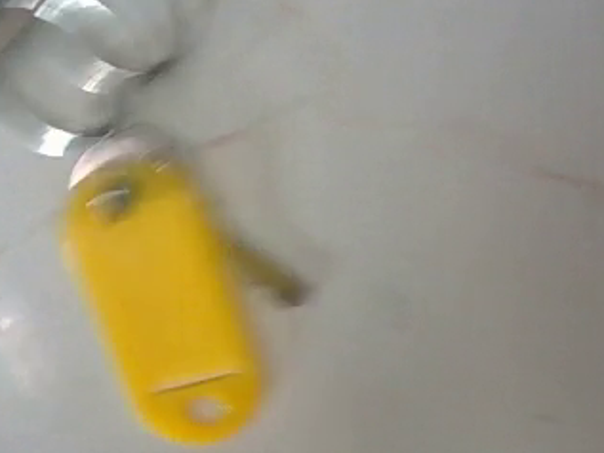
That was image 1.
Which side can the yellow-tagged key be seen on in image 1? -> left
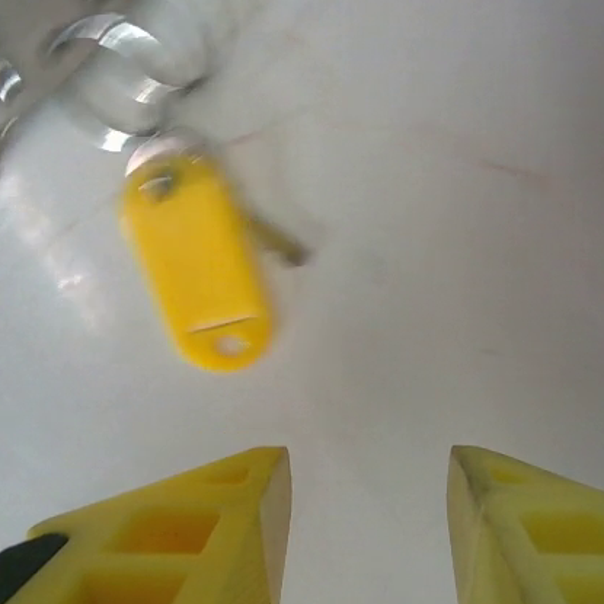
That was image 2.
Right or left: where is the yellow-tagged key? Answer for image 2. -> left
